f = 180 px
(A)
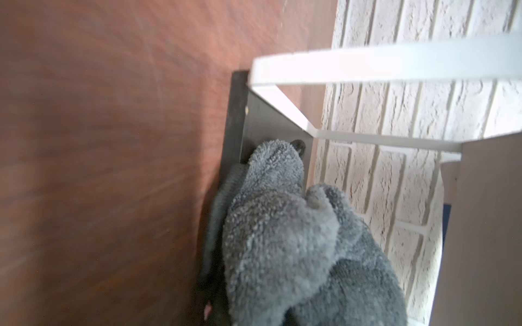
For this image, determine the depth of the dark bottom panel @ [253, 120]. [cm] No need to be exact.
9
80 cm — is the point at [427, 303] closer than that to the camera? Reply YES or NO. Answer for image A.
YES.
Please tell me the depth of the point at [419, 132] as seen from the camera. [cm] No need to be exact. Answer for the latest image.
35
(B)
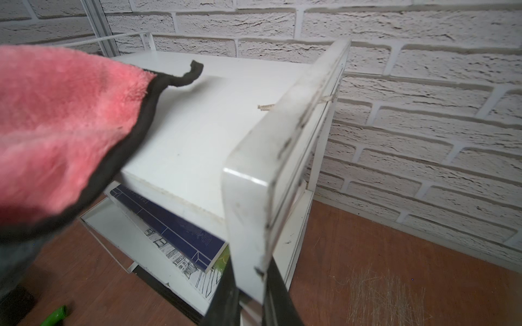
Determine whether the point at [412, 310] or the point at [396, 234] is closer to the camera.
point at [412, 310]
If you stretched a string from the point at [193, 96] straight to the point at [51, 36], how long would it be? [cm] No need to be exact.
67
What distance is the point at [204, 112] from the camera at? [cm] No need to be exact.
12
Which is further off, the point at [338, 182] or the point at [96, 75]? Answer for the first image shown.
point at [338, 182]
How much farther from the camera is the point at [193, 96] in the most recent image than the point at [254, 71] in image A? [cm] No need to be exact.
6
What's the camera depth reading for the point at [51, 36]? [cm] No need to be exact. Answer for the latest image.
49
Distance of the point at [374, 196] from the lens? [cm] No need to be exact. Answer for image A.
38
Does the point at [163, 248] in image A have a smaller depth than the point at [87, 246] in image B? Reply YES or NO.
YES.
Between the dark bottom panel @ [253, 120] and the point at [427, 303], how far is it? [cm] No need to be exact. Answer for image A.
51
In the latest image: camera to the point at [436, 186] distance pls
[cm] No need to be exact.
38
